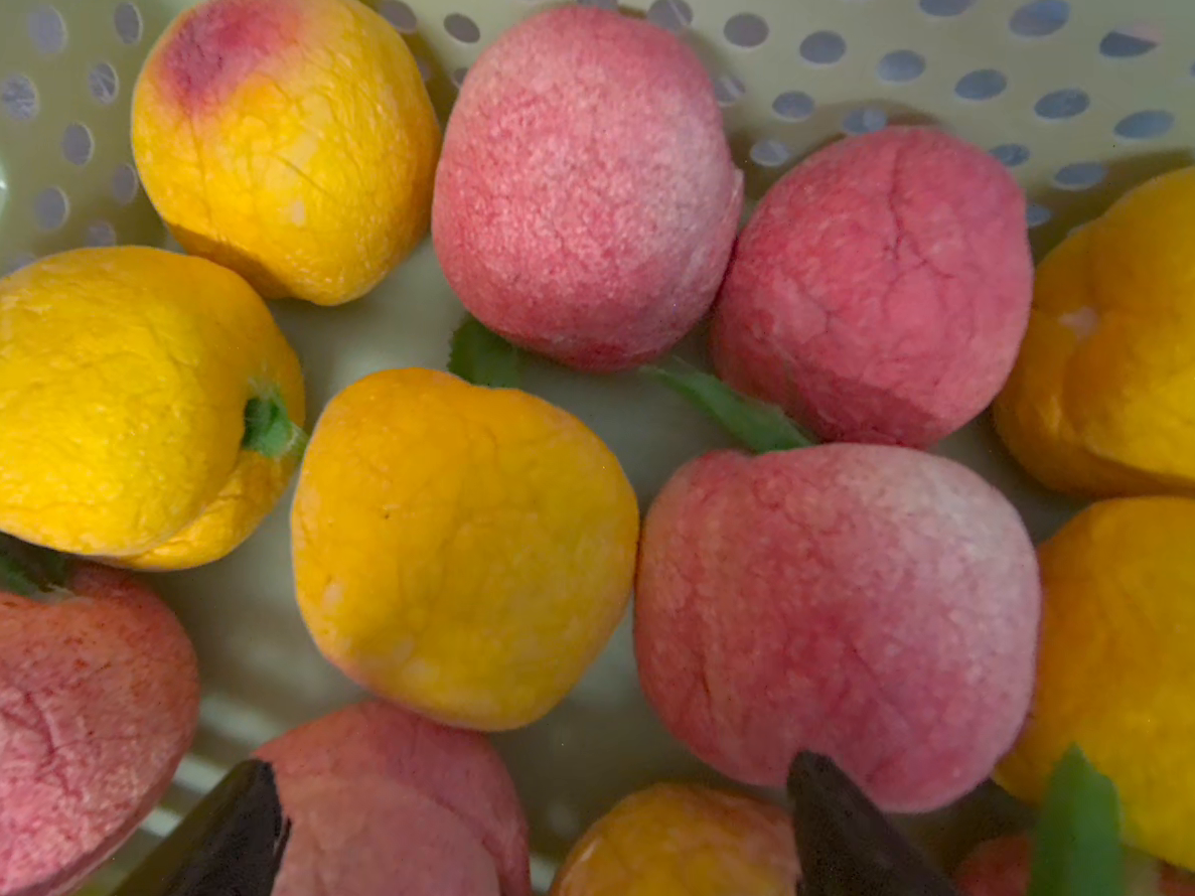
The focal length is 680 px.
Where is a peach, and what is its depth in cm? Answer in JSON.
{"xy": [590, 182], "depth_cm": 11.8}
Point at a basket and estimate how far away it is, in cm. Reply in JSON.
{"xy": [1113, 48], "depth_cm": 11.3}
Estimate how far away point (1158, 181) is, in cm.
12.6
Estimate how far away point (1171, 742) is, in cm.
10.3
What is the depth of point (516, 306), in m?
0.13
